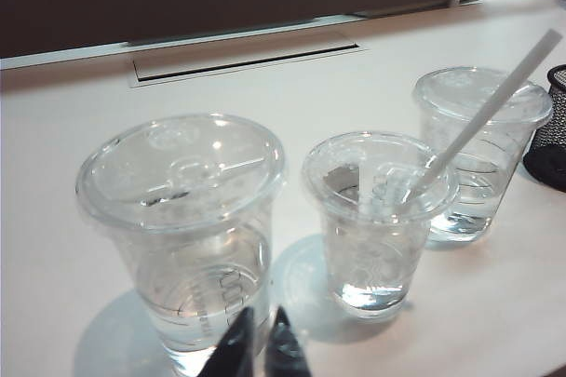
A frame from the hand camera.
How far is the small cup @ [358, 174] beyond where the jaws currently end, along the gripper axis? A rough figure will do. -> 158 mm
How big is the sideways gap from the hand to the small cup @ [358, 174], and which way? A rough figure will do. -> 41 mm to the right
Along the approach direction, how far must the gripper still advance to reach the straw @ [491, 107]? A rough figure will do. -> 135 mm
